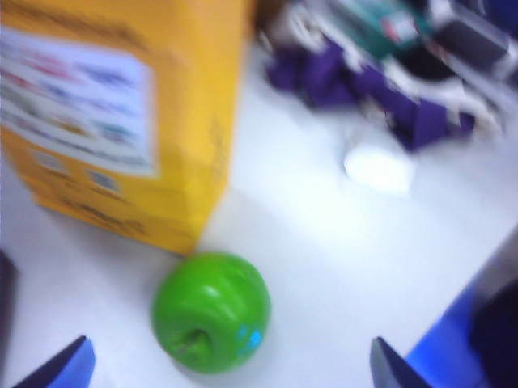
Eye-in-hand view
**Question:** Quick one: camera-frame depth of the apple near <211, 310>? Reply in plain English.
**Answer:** The apple near <211, 310> is at a depth of 23 cm.

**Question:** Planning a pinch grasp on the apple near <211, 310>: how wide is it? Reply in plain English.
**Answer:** The span of the apple near <211, 310> from edge to edge is 8 cm.

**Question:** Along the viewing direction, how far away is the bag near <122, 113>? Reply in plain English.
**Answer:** The bag near <122, 113> lies at roughly 19 cm from the camera.

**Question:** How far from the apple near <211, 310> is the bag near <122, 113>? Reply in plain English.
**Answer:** The vector from the bag near <122, 113> to the apple near <211, 310> has a length of 13 cm.

